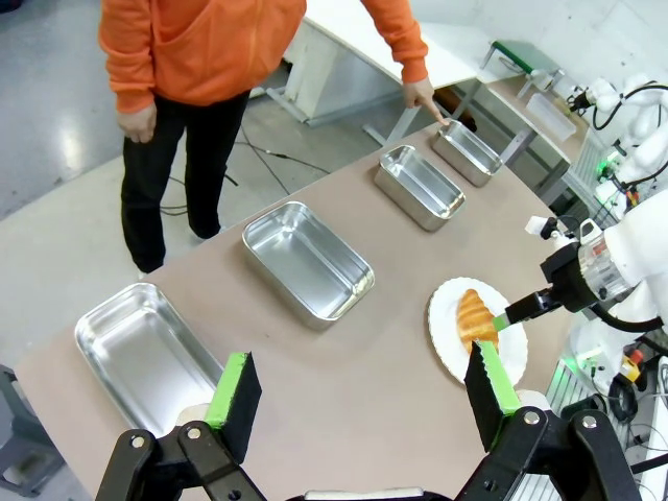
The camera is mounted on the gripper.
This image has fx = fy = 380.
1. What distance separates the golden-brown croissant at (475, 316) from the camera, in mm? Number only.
606
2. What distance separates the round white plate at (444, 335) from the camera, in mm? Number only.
601
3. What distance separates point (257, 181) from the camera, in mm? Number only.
1829
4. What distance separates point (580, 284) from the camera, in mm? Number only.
426
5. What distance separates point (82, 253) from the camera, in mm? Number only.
1332
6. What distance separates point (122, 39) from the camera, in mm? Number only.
528
